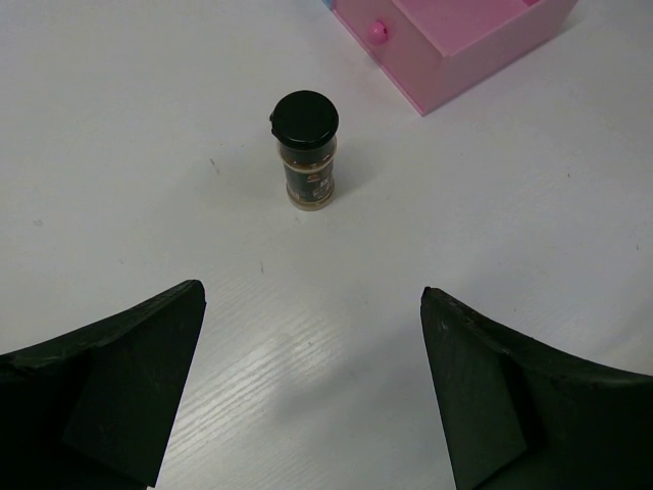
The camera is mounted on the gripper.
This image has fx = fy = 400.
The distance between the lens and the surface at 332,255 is 32.1 cm.
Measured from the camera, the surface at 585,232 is 32.7 cm away.
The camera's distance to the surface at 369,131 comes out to 35.4 cm.
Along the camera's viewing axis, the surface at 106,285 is 31.3 cm out.
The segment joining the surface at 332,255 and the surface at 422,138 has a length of 13.4 cm.
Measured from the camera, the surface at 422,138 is 35.2 cm away.
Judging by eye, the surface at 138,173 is 34.1 cm from the camera.
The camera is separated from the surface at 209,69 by 37.2 cm.
